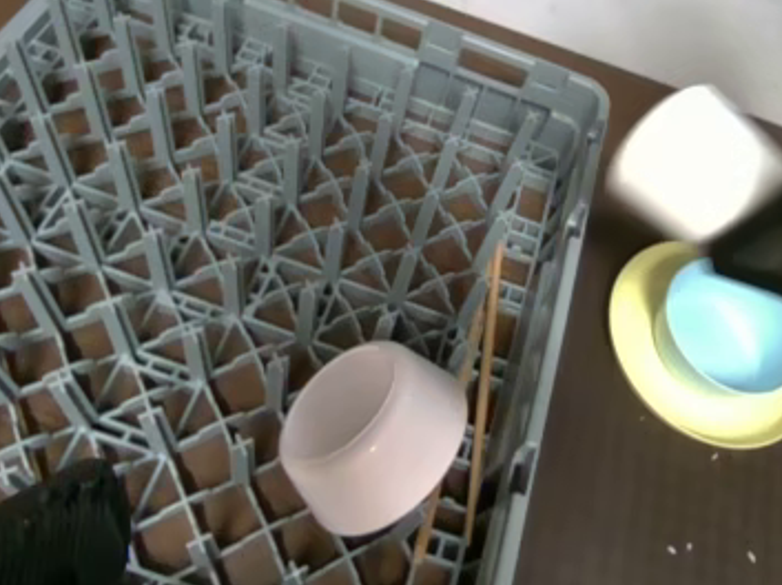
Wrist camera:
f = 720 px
The distance from the fingertips to the white bowl @ (373, 428) is 31.0 centimetres.
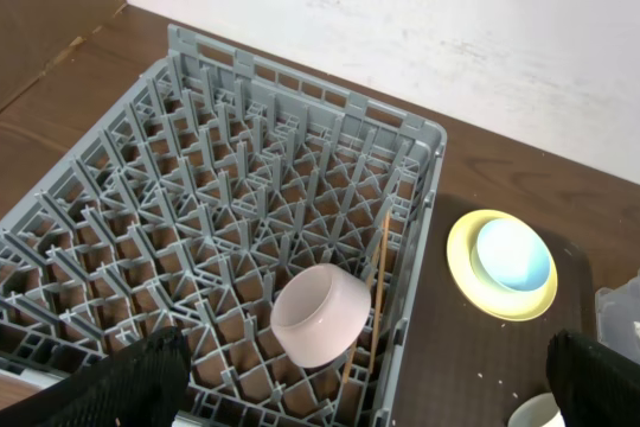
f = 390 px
The distance from the fingertips to the white cup @ (320, 312) is 31.0 centimetres.
